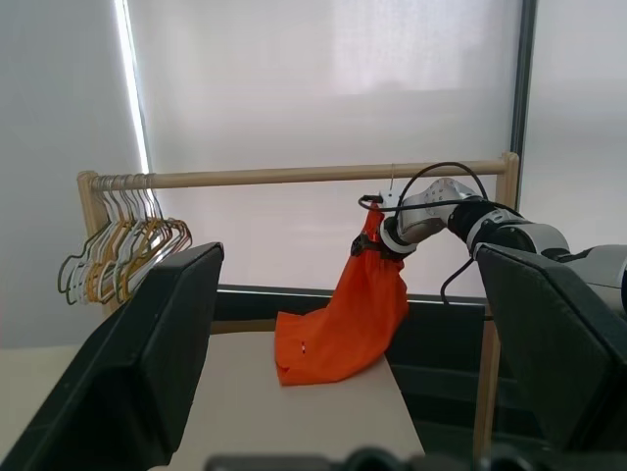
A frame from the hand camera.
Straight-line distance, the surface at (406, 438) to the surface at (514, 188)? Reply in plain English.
Straight-line distance, the surface at (406, 438) to the surface at (514, 188): 16.5 inches.
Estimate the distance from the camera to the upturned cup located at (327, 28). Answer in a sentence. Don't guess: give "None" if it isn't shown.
None
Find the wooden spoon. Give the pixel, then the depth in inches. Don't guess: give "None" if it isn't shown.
None
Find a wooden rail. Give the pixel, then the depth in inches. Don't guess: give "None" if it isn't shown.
(295, 177), 26.8 inches
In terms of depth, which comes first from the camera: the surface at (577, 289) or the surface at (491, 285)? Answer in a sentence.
Measured from the camera, the closer of the surface at (577, 289) and the surface at (491, 285) is the surface at (577, 289).
